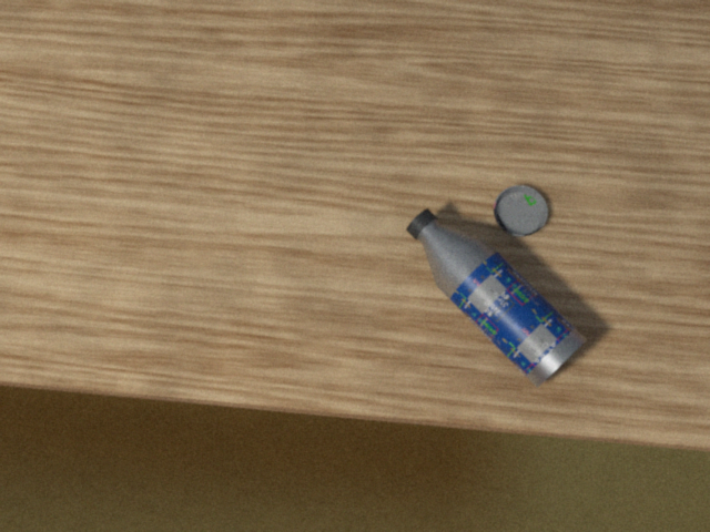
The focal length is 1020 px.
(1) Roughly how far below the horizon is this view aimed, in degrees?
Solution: 73 degrees
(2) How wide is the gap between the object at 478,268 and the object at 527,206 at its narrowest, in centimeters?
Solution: 3.3 cm
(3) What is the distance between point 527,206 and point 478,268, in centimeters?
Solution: 12.0 cm
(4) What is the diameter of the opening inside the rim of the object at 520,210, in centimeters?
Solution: 5.1 cm
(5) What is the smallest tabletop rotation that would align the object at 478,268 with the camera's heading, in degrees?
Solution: 44 degrees
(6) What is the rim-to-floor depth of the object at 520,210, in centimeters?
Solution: 0.8 cm
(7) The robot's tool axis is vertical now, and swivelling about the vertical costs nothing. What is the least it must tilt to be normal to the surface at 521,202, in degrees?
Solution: 0 degrees
